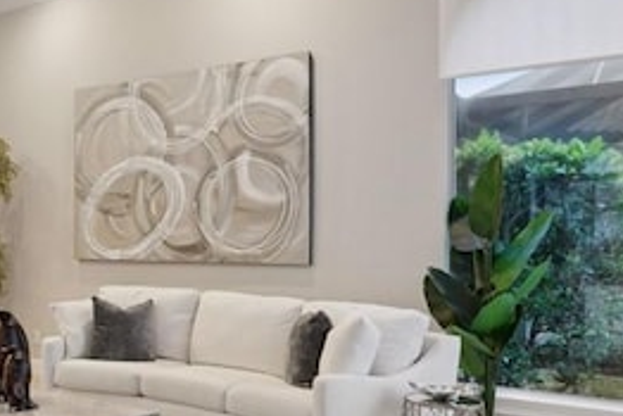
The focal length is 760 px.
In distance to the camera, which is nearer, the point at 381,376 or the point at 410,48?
the point at 381,376

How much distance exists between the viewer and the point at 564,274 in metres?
4.72

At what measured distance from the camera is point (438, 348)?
422cm

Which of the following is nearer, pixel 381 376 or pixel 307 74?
pixel 381 376

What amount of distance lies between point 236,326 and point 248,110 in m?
1.60

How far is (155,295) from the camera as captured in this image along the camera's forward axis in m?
5.14

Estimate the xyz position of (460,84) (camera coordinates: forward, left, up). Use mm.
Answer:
(4963, -857, 744)

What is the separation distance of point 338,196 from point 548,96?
52.6 inches

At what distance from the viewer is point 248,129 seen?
5.44 metres

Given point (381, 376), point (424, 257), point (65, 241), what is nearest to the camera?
point (381, 376)

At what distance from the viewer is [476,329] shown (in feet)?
14.4

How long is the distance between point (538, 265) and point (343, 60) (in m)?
1.77

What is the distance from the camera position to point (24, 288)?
21.2 feet

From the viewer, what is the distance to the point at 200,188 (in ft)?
18.3

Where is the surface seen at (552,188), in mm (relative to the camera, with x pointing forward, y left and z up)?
(4778, -1336, 97)

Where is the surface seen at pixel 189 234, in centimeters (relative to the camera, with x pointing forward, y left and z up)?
(560, 93, -20)

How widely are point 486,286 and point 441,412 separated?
916 millimetres

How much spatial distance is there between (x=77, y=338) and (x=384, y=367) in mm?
2067

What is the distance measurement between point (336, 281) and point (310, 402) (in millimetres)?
1460

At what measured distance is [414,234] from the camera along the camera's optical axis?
4897 millimetres

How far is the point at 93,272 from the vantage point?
20.0ft

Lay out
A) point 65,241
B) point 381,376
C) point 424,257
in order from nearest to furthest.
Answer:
point 381,376 → point 424,257 → point 65,241

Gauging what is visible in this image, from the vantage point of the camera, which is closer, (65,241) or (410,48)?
(410,48)
